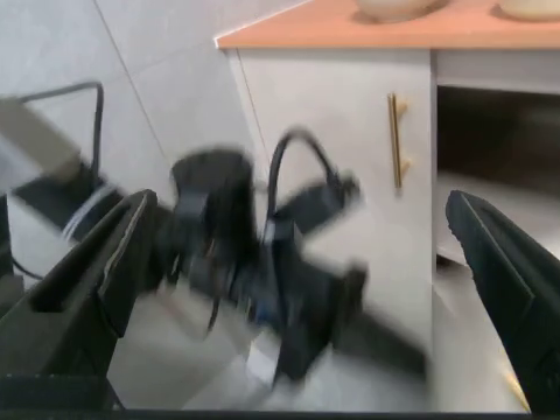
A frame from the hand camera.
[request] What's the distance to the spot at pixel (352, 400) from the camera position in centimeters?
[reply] I'd say 88.3 cm.
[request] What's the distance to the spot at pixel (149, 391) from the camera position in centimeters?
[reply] I'd say 91.7 cm.
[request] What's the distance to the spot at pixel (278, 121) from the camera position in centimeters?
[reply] I'd say 74.7 cm.
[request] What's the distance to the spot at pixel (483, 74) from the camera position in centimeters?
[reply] I'd say 42.8 cm.
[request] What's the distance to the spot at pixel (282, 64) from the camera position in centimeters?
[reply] I'd say 63.3 cm.
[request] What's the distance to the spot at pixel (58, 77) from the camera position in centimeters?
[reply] I'd say 58.9 cm.
